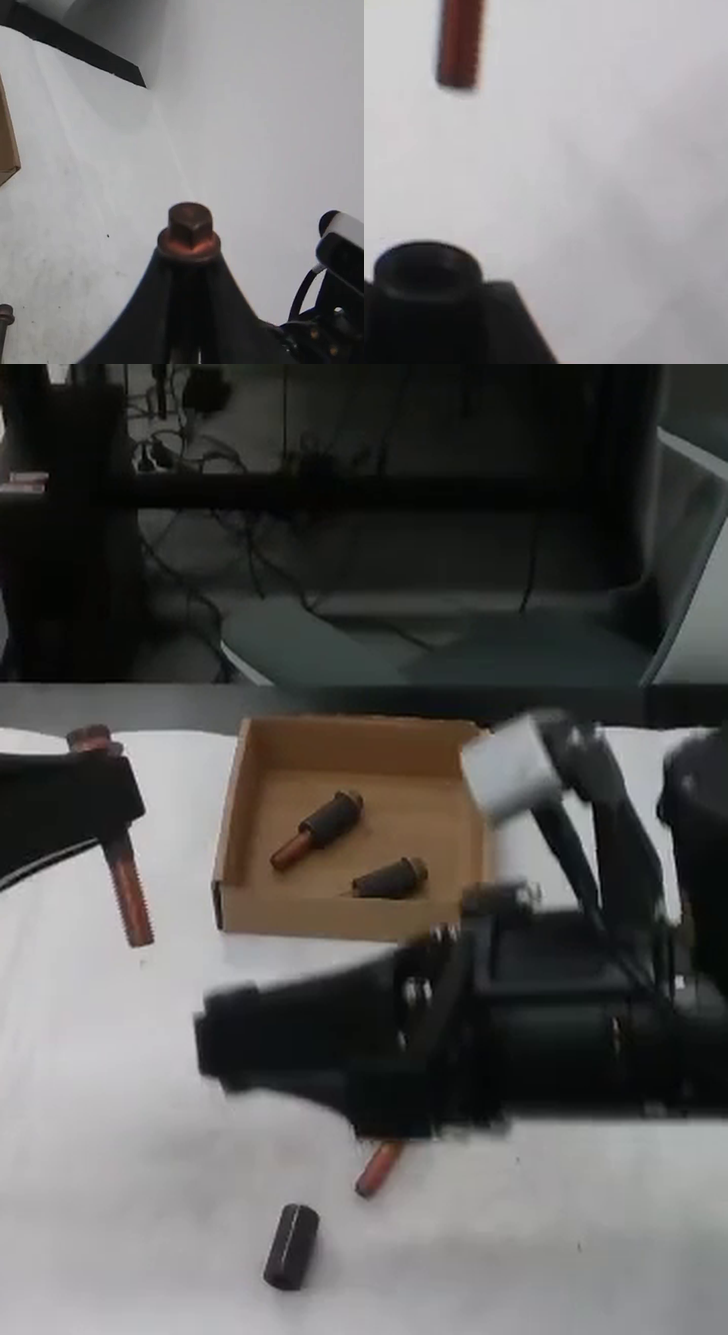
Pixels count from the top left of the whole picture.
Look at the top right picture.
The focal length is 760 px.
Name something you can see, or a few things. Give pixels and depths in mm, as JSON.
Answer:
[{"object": "sleeve", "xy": [429, 270], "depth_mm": 113}]

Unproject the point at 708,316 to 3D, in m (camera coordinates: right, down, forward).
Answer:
(0.060, 0.050, 0.310)

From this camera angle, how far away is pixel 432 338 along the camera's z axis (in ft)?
0.339

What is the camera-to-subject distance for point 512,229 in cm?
38.2

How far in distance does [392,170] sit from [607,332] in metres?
0.178

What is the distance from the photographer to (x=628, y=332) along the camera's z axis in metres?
0.326

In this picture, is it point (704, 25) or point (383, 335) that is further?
point (704, 25)

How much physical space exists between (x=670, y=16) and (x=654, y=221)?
0.111 meters

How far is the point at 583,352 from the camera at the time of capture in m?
0.332

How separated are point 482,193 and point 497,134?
1.39 inches

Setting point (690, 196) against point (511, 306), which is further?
point (690, 196)

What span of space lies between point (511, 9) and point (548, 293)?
187 mm

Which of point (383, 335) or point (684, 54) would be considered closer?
point (383, 335)

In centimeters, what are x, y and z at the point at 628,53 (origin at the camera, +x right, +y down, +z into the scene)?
(4.2, -6.5, 39.2)

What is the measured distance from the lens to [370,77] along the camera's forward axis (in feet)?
1.659

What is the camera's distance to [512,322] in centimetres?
10.8

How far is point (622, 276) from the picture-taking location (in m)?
0.338

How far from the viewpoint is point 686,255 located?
1.070 ft
